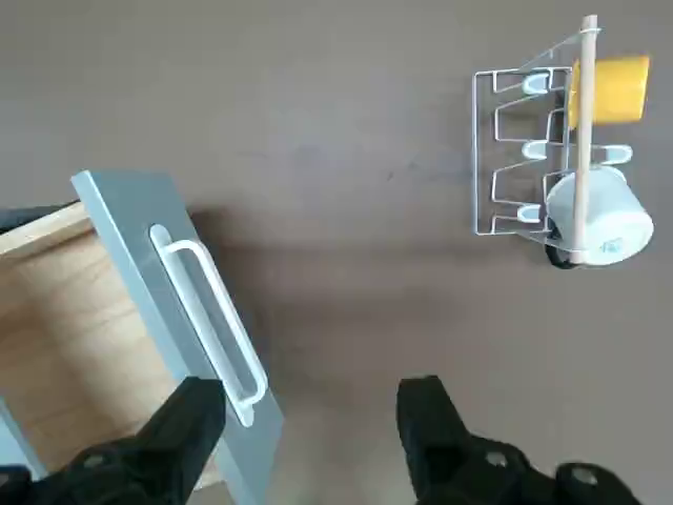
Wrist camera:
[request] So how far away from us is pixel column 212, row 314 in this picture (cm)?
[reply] It's 39.3 centimetres away.
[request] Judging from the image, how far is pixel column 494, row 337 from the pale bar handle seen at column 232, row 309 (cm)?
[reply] It's about 44.1 centimetres.
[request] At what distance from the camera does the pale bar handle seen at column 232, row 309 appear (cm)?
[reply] The camera is 37.3 centimetres from the pale bar handle seen at column 232, row 309.
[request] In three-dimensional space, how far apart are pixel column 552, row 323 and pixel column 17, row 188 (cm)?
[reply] roughly 84.5 centimetres
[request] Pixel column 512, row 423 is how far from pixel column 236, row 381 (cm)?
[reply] It's about 50.3 centimetres.
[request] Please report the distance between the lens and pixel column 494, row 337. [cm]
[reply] 64.0 centimetres or so.
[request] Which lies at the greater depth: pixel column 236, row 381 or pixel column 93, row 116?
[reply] My answer is pixel column 93, row 116.
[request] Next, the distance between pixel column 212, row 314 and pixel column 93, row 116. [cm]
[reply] 39.8 centimetres or so.
